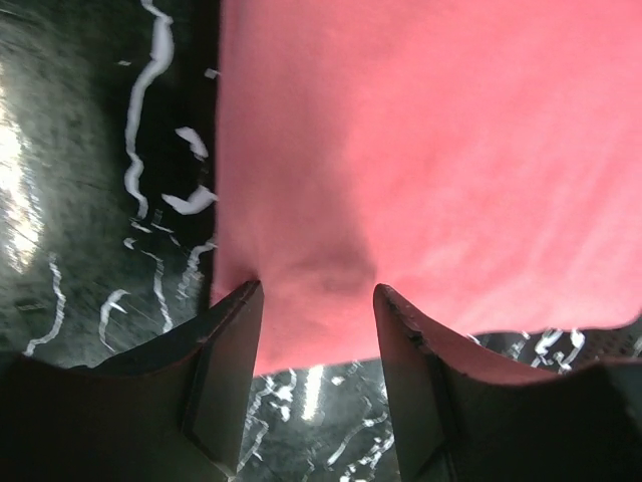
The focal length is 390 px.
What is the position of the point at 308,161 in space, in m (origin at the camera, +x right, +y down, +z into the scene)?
(-0.005, -0.028, 0.131)

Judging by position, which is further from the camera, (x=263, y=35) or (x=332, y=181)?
(x=332, y=181)

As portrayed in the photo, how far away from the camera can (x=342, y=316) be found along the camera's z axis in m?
0.167

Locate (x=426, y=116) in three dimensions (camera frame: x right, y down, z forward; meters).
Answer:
(0.035, -0.043, 0.133)

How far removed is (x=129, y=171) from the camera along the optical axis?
4.84 inches

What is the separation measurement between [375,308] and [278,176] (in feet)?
0.213

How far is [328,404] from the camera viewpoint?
0.224m

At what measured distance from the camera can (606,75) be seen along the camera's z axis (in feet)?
0.483

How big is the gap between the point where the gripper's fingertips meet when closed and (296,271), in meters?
0.012

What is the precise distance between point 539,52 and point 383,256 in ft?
0.294

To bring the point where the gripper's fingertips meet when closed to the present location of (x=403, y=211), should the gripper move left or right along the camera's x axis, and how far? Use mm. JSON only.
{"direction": "right", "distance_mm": 33}

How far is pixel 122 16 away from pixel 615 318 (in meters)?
0.277

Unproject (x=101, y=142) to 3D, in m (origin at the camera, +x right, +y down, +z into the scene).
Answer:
(-0.066, -0.031, 0.116)

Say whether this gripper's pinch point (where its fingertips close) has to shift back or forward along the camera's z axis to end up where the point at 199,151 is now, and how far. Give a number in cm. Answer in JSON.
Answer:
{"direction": "back", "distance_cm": 2.0}

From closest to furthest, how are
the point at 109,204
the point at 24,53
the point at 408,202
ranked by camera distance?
the point at 24,53 < the point at 109,204 < the point at 408,202

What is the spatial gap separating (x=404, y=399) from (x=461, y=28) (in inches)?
4.37

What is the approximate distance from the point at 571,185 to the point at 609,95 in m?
0.037

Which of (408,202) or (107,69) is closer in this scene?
(107,69)

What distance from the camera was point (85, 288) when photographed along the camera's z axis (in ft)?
0.442

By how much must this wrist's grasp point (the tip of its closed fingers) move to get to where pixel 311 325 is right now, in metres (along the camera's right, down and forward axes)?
(-0.003, 0.015, 0.017)

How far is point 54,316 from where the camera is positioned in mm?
135

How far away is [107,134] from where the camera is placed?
116mm

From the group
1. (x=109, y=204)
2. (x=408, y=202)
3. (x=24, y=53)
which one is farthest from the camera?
(x=408, y=202)

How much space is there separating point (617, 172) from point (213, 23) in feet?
0.582

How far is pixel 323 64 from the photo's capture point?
116 millimetres

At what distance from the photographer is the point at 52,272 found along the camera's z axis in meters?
0.128

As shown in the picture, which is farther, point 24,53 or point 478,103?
point 478,103
